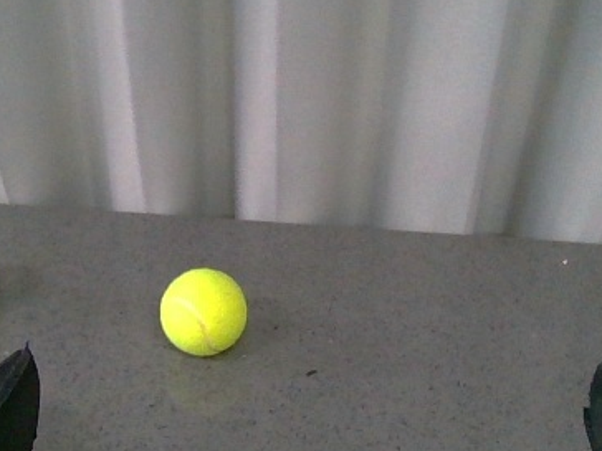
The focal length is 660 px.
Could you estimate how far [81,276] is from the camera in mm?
604

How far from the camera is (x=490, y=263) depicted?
0.667 meters

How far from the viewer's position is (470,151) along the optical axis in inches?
26.38

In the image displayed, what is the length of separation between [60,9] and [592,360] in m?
0.569

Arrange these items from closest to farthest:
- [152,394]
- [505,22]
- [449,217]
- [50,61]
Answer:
[152,394], [505,22], [50,61], [449,217]

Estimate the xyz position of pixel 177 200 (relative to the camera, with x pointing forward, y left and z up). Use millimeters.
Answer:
(728, 138, 28)

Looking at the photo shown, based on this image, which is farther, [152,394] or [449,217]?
[449,217]

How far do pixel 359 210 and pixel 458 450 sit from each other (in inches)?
13.47

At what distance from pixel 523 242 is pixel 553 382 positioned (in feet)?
0.711

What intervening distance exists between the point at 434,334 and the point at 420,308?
3.7 cm

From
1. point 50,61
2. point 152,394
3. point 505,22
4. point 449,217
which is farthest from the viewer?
point 449,217

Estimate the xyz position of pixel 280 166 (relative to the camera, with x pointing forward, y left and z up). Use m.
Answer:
(0.676, 0.022, 0.061)

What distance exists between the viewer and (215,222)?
0.711 metres

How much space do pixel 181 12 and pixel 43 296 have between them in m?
0.294

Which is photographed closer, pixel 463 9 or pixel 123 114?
pixel 463 9

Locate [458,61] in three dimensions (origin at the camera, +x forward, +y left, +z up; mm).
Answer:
(622, -145, 152)

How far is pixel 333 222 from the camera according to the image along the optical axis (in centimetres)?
74.4

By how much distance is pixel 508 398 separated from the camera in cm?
50.0

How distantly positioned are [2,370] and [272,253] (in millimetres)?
572

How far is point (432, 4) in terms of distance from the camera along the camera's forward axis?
60.2 centimetres

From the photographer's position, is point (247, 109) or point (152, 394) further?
point (247, 109)

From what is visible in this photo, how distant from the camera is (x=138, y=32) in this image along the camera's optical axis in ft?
1.978

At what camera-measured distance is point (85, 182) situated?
0.732 m
